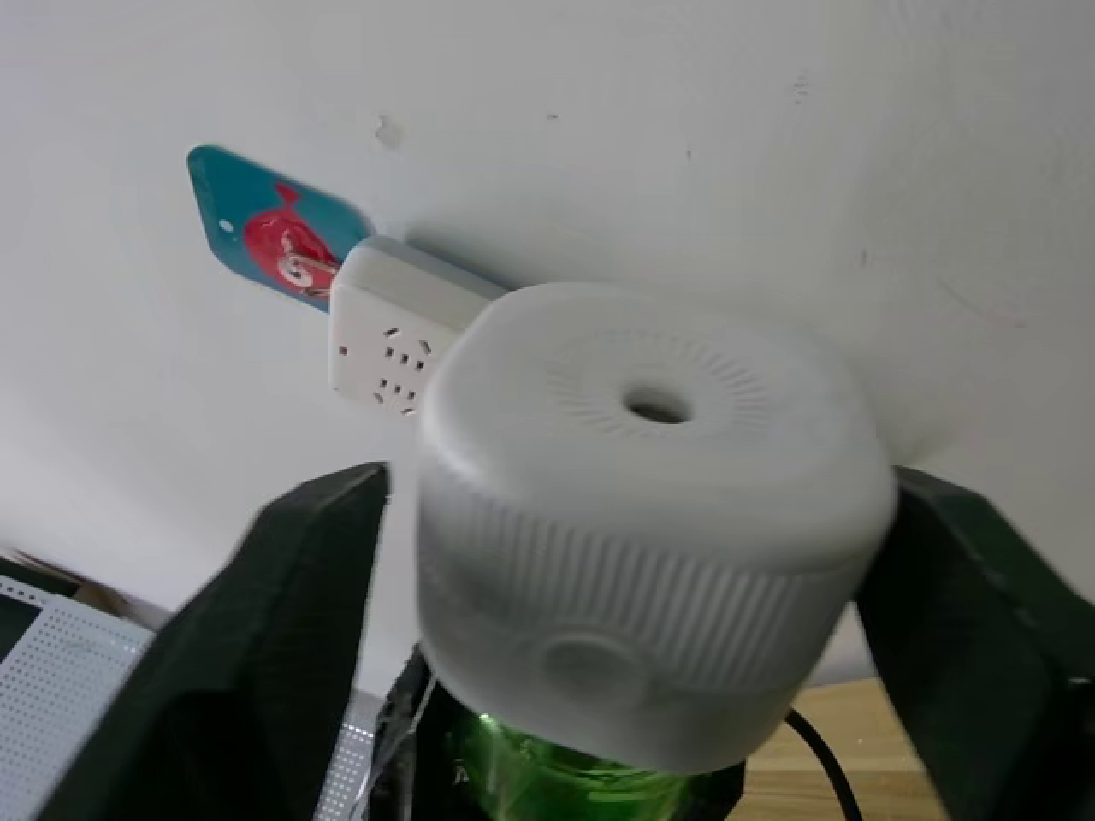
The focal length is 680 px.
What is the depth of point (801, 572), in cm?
6.9
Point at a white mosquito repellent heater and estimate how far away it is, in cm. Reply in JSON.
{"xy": [651, 515], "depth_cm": 6.8}
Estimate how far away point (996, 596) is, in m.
0.07
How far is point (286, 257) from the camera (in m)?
0.29
